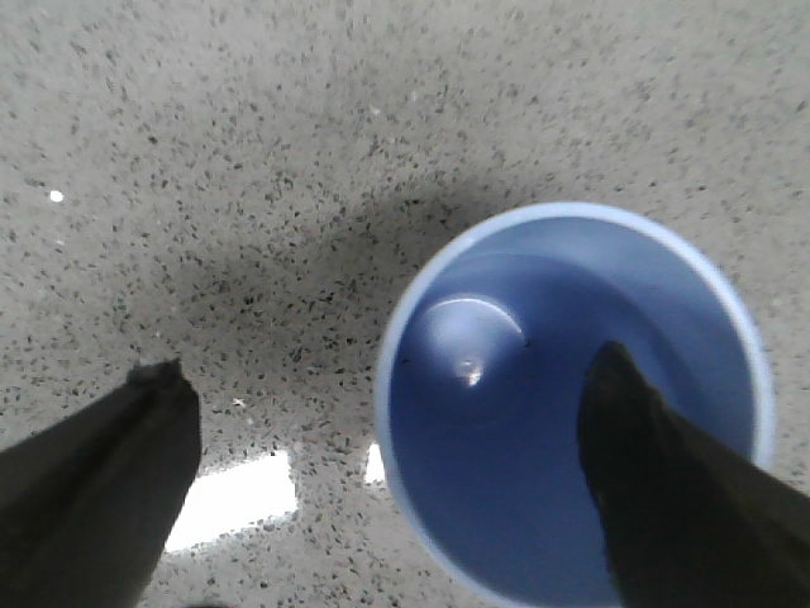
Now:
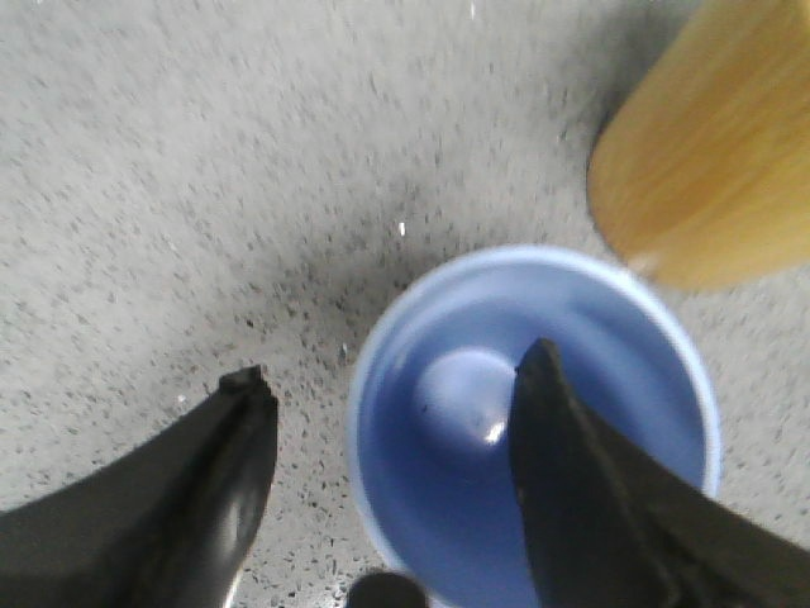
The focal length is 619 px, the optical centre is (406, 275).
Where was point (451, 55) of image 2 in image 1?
out of view
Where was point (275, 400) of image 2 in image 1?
on the gripper
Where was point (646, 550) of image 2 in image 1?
on the gripper
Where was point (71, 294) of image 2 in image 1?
out of view
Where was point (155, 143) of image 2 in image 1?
out of view
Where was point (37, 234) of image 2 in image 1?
out of view
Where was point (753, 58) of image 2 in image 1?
out of view
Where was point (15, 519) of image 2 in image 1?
on the gripper
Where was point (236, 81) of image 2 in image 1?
out of view
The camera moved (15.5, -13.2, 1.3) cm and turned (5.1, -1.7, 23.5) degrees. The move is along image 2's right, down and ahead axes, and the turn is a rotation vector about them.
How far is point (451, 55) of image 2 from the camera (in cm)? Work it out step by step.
In image 1: out of view, so can't triangulate
Depth ≈ 25.9 cm
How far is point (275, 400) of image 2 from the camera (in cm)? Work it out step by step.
In image 1: it moves with the camera, so can't triangulate
Depth ≈ 11.7 cm
